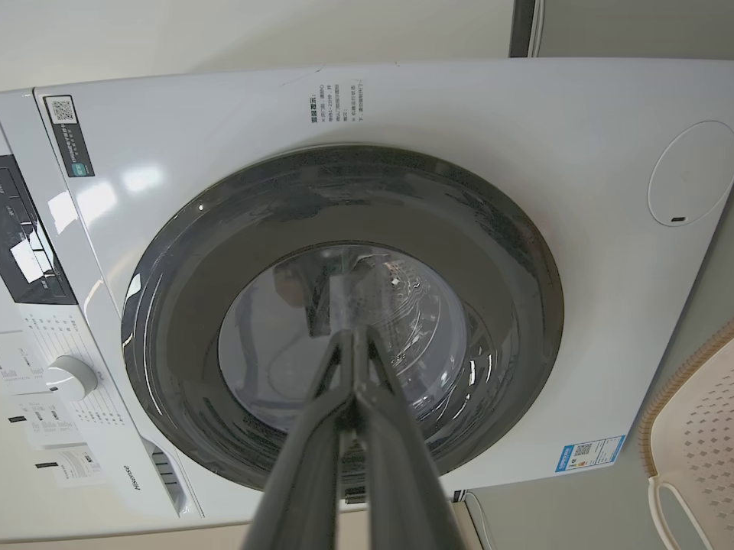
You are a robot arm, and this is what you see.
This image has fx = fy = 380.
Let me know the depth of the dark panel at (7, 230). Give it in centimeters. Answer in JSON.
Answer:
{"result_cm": 35.2}
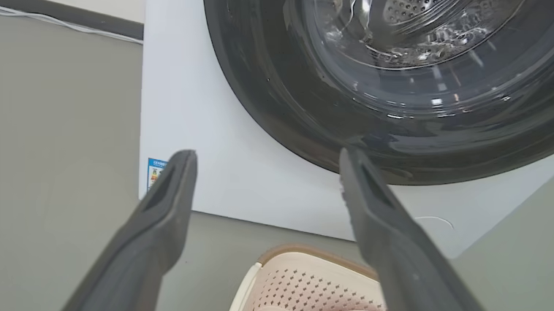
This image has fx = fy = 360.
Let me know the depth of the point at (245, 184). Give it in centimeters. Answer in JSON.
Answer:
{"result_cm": 57.4}
